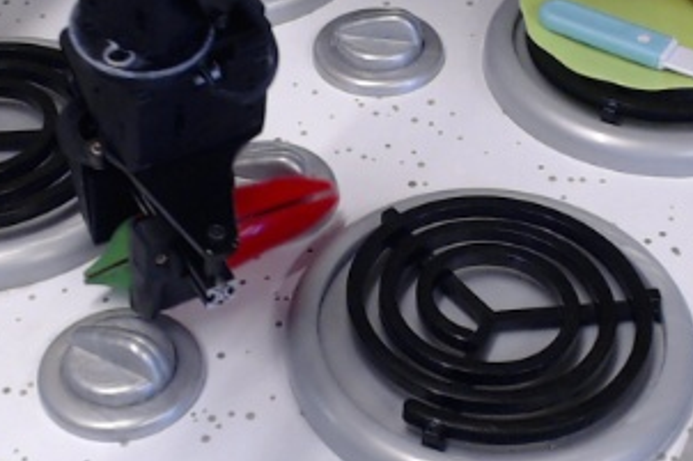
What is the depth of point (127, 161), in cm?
41.5
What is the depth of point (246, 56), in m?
0.404
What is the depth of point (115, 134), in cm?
41.4
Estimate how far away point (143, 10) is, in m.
0.370
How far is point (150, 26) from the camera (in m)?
0.373
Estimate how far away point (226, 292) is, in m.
0.423
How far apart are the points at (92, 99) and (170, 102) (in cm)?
3.4
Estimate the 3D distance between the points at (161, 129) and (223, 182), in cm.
2.5
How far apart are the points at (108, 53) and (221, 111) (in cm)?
4.5
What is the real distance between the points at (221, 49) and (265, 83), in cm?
2.6
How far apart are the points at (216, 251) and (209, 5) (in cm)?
7.2
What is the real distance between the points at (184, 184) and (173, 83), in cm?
3.4
